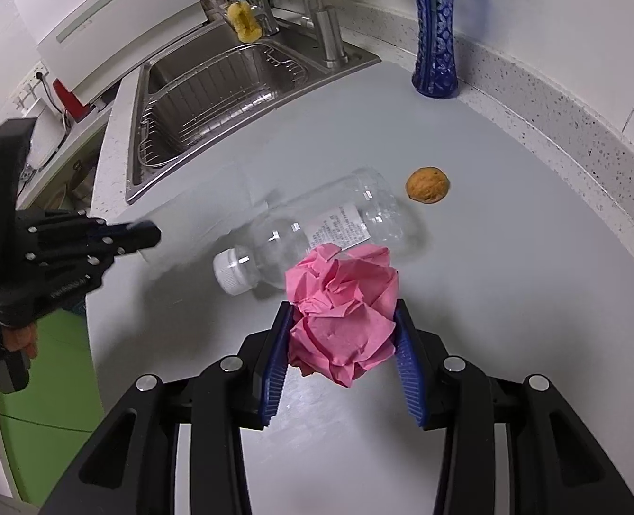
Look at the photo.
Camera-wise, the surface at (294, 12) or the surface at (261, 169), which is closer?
The surface at (261, 169) is in front.
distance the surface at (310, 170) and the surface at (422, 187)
Somewhere around 106 mm.
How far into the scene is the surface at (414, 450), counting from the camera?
The surface at (414, 450) sits about 148 mm away.
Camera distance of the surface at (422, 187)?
214 mm, roughly.
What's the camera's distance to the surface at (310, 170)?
Approximately 265 mm.
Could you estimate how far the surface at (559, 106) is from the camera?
Close to 176 mm.
